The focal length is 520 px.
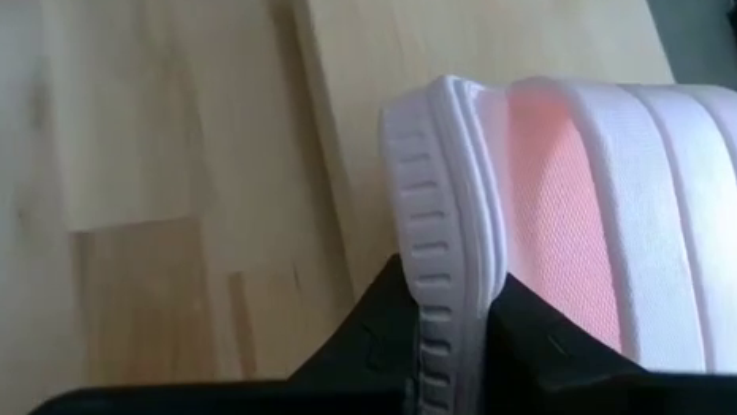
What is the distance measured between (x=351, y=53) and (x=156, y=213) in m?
0.084

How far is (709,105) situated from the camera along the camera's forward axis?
0.142 m

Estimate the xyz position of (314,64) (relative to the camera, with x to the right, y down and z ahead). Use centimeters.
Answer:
(-1.7, -4.7, 16.6)

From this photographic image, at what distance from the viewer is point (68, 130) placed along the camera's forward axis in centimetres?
16.8

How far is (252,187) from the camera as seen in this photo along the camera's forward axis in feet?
0.624

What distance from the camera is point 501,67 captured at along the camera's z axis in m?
0.199

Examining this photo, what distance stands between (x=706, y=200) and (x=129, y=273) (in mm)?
170

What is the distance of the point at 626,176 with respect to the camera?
126mm

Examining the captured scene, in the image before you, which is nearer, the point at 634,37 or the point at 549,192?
the point at 549,192

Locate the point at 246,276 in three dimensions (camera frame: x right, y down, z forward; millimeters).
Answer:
(-42, 24, 181)

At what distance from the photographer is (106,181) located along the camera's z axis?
0.556ft

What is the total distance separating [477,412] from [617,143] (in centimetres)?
8.1

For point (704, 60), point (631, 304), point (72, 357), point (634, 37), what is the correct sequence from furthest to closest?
1. point (704, 60)
2. point (634, 37)
3. point (72, 357)
4. point (631, 304)

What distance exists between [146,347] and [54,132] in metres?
0.074

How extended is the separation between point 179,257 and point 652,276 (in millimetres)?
142

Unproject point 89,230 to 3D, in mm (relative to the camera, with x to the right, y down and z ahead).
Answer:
(-87, 7, 164)

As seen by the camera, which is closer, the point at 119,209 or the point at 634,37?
the point at 119,209

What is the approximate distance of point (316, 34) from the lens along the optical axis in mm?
164

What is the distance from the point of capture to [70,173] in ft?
0.542

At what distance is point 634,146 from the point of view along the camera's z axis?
0.129 meters

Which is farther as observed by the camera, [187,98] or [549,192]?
[187,98]

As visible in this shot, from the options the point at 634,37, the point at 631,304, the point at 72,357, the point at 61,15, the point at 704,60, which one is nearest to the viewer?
the point at 631,304
